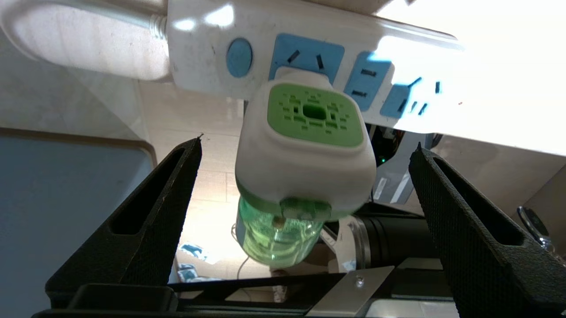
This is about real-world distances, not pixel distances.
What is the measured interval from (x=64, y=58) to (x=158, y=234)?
15.8cm

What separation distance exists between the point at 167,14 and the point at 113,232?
0.440 feet

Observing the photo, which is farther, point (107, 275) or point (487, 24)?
point (487, 24)

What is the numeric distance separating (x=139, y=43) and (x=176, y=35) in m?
0.024

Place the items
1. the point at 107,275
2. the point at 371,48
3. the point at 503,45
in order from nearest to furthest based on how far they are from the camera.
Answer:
the point at 107,275 → the point at 371,48 → the point at 503,45

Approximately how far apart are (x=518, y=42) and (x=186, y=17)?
207mm

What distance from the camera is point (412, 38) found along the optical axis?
154 mm

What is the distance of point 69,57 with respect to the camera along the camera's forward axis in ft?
0.570

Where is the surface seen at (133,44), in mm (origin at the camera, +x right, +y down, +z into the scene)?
(-91, -71, 171)

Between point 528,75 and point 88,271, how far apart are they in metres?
0.267

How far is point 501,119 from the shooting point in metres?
0.222

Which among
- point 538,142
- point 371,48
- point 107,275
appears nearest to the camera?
point 107,275

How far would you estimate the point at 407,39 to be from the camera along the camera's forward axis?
0.503 feet

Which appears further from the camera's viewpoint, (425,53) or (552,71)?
(552,71)

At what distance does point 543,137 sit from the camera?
0.765ft

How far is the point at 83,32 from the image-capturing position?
0.165m

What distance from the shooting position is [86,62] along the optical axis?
6.94 inches

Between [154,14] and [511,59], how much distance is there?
8.95 inches

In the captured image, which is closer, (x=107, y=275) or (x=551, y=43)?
(x=107, y=275)

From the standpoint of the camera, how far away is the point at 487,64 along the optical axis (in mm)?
191

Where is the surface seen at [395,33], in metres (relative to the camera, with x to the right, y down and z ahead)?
(0.059, -0.069, 0.152)

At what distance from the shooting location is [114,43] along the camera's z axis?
17.0 centimetres

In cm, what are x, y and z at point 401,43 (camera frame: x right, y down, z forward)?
(6.3, -6.4, 15.3)
